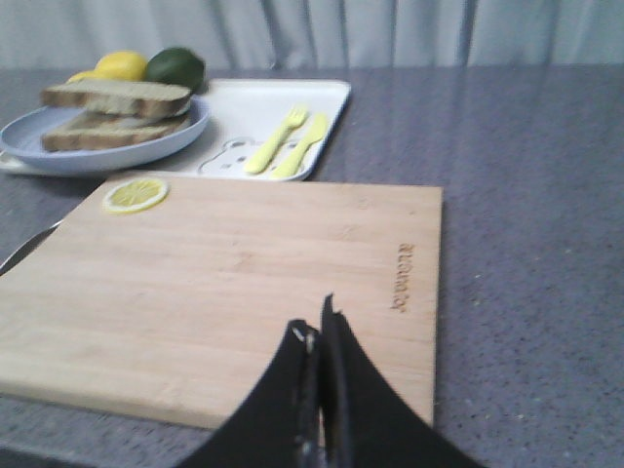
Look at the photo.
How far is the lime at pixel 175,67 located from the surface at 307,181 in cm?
Estimated: 30.1 centimetres.
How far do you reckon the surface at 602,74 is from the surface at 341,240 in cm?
I get 50.4 centimetres.
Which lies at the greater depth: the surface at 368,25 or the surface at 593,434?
The surface at 368,25 is farther.
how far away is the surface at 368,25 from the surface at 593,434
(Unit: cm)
Just about 62.3 centimetres.
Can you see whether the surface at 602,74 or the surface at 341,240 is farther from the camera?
The surface at 602,74.
